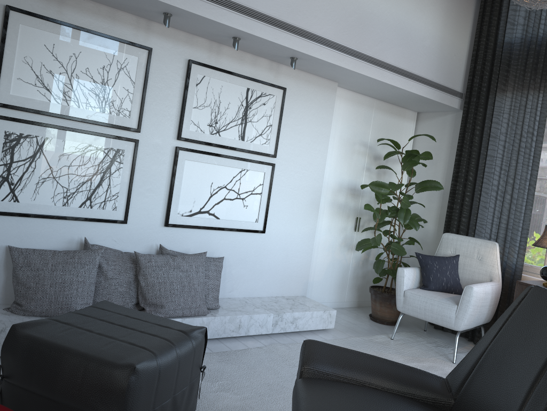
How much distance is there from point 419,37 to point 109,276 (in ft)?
9.47

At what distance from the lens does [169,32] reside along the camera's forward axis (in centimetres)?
297

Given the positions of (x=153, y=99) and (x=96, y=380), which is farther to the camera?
(x=153, y=99)

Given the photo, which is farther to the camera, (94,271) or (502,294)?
(502,294)

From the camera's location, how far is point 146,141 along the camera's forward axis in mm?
2949

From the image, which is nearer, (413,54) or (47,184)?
(47,184)

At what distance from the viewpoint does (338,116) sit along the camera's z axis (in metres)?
3.99

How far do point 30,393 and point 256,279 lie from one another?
2.03 metres

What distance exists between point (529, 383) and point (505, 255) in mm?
2573

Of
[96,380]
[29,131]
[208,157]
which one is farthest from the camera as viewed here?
[208,157]

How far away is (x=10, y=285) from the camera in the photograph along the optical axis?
259 cm

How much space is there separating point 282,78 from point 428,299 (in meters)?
1.90

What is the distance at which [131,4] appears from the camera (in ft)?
8.69

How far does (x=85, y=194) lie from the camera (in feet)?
9.03

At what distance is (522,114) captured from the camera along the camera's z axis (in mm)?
3601

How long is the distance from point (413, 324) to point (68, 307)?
2794mm

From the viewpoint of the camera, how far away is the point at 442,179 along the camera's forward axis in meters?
4.28

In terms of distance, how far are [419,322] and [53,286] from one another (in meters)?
2.99

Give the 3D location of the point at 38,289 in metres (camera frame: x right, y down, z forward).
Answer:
(-1.22, 0.53, 2.46)

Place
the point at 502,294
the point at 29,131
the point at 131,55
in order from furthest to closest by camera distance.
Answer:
the point at 502,294 → the point at 131,55 → the point at 29,131

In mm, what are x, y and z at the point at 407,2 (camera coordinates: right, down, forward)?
(1031, -1410, 3633)

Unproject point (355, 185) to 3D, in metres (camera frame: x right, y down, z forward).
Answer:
(0.72, 0.00, 4.18)

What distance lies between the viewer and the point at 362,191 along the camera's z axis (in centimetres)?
424
